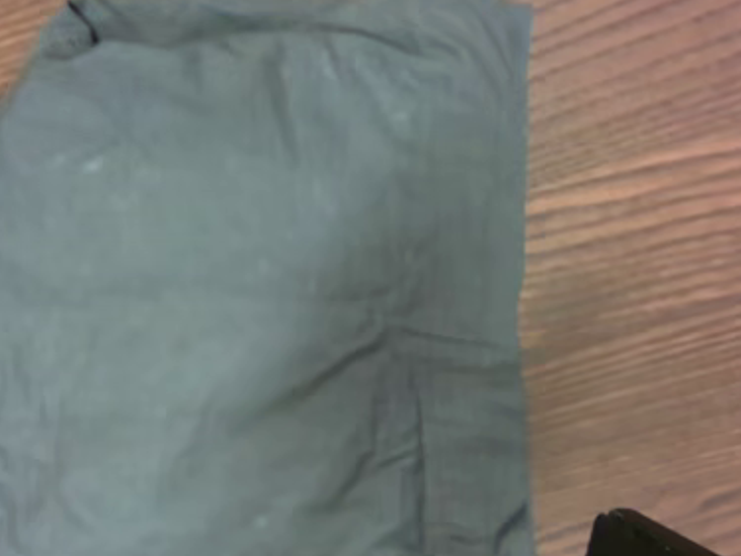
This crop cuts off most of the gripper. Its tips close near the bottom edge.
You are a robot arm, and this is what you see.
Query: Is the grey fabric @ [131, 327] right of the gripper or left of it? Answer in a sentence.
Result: Horizontally, the grey fabric @ [131, 327] is offset from the gripper to the left.
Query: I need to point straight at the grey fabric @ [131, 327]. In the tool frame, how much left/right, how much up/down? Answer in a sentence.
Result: The in-plane displacement from the gripper axis to the grey fabric @ [131, 327] amounts to 82 millimeters to the left and 77 millimeters down.
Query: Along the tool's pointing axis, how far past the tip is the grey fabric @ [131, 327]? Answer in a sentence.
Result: In the gripper's forward direction, the gap from the tips to the grey fabric @ [131, 327] measures 225 millimeters.
